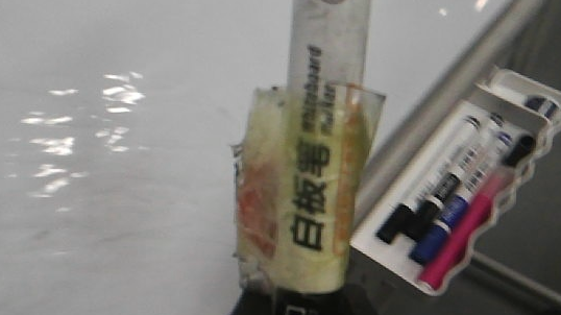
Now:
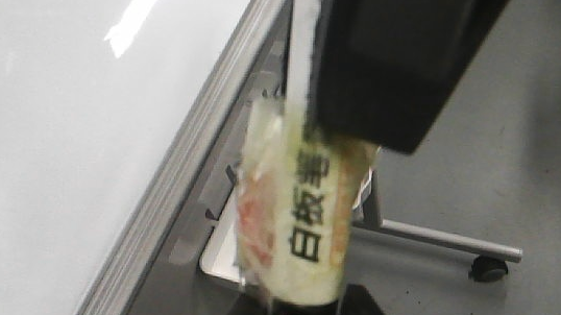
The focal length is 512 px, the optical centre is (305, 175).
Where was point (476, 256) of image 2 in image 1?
[547, 307]
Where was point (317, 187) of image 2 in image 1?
moved
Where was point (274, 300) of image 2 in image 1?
moved
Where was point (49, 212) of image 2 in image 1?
hidden
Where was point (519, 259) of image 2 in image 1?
out of view
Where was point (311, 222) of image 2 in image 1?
moved
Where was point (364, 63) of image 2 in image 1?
moved
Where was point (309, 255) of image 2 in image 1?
moved
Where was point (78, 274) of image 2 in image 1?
hidden
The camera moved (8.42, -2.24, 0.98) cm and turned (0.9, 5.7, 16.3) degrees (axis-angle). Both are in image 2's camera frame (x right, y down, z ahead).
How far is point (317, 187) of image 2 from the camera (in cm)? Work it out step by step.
Same point in image 1: it moved, so can't triangulate
Depth ~ 9.4 cm
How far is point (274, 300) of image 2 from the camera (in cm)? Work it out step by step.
Same point in image 1: it moved, so can't triangulate
Depth ~ 9.8 cm
